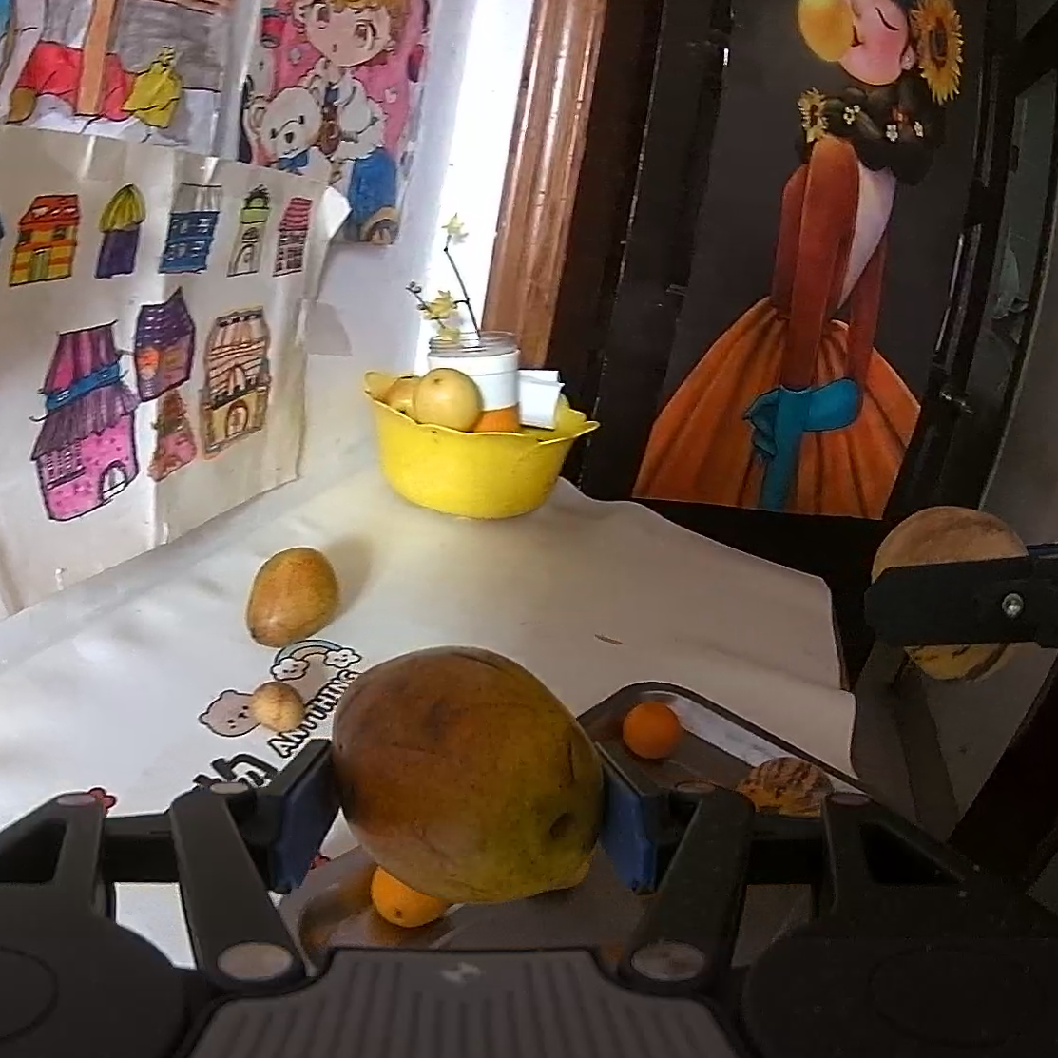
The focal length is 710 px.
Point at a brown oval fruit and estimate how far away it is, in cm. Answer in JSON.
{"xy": [468, 779], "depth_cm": 11.6}
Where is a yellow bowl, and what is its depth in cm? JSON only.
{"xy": [442, 470], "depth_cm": 59.6}
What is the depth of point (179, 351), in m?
0.414
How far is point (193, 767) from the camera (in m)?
0.329
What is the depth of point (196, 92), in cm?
33.3
